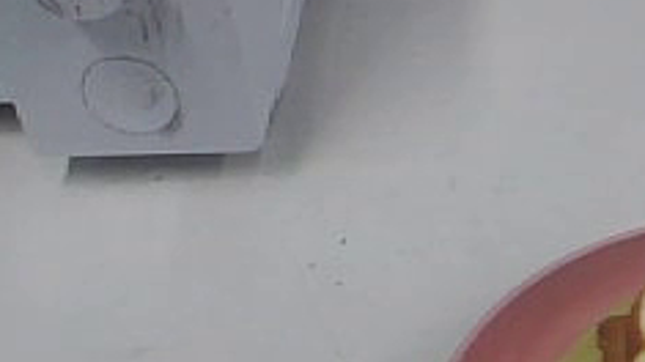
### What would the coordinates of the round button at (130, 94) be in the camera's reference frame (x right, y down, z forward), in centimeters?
[-12.1, -10.0, 51.0]

